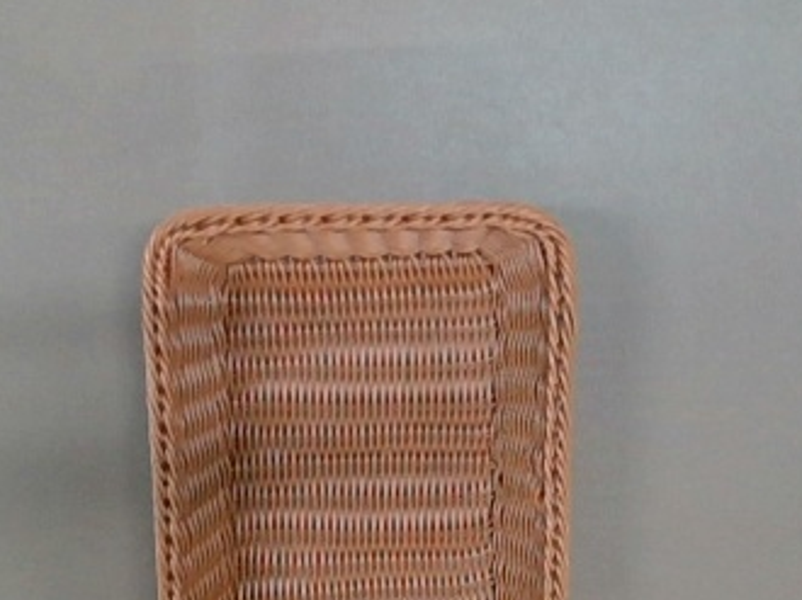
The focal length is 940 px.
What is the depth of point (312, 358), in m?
0.594
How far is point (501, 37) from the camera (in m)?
0.567
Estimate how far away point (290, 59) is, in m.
0.568
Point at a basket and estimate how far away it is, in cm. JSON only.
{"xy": [363, 363], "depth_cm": 59.5}
